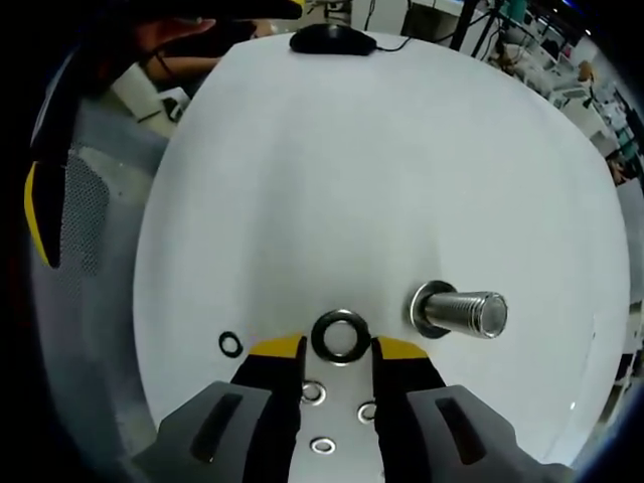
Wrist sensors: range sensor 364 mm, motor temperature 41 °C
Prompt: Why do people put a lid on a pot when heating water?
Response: A lid keeps heat in, so the water boils faster.

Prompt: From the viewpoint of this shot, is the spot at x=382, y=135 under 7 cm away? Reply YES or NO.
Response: NO

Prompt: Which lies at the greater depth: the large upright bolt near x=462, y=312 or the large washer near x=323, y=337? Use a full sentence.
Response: Of the pair the large upright bolt near x=462, y=312 and the large washer near x=323, y=337, the one farther out is the large washer.

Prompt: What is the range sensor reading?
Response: 364 mm

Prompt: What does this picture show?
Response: It shows a gripper with yellow fingertips at a ring on a white table, with a bolt and some smaller rings around it.

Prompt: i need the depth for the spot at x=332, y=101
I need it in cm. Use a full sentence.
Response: In this image, the depth of the spot at x=332, y=101 is roughly 16.2 cm.

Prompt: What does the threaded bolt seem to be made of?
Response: Shiny metal

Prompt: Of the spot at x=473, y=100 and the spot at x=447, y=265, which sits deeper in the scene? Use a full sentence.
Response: Of the spot at x=473, y=100 and the spot at x=447, y=265, the camera is farther from the spot at x=473, y=100.

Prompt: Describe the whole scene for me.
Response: A gripper with yellow-tipped fingers reaches over a white tabletop, with a dark ring between its fingertips. Several smaller rings lie nearby, and a threaded metal bolt stands to the right. A black computer mouse sits at the far edge of the table, with a cluttered room beyond.

